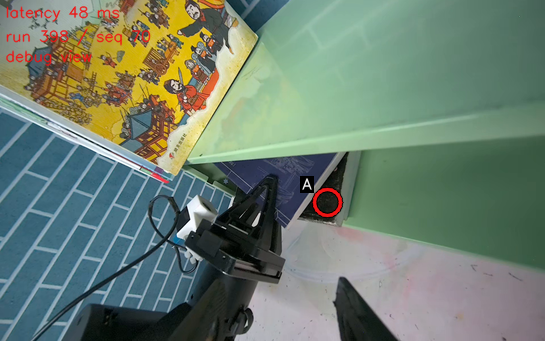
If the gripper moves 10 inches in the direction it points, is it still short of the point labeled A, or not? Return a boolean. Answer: false
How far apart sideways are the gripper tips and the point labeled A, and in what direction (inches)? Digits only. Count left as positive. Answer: -2.4
